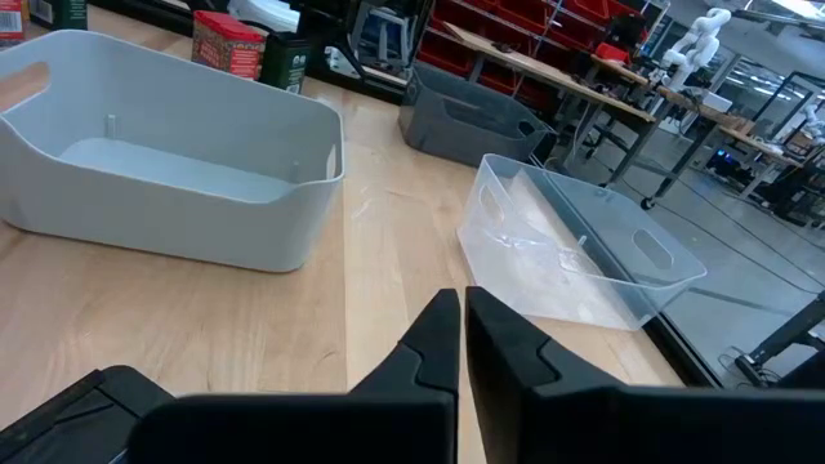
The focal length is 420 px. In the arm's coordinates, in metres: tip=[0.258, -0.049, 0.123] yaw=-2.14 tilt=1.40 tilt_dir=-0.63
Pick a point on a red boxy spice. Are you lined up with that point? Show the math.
Red boxy spice: at (227, 44)
Spot straight below the gripper: below the image
Error right in the image ≈ -0.201 m
Error up in the image ≈ 0.379 m
Image right, in the arm's axes = (cos(yaw), sin(yaw)) = (cos(-2.14), sin(-2.14)) = (-0.539, -0.842)
Image up, in the arm's axes = (-sin(yaw), cos(yaw)) = (0.842, -0.539)
Move = error right × image right + error up × image up = -0.201 × (-0.539, -0.842) + 0.379 × (0.842, -0.539) = (0.427, -0.035) m
Target = tip + move = (0.258, -0.049) + (0.427, -0.035) = (0.685, -0.084) m
Distance to move = √(0.427² + (-0.035)²) = 0.428 m
Lined up (within 0.02 m)? 0.428 ≥ 0.02, so no
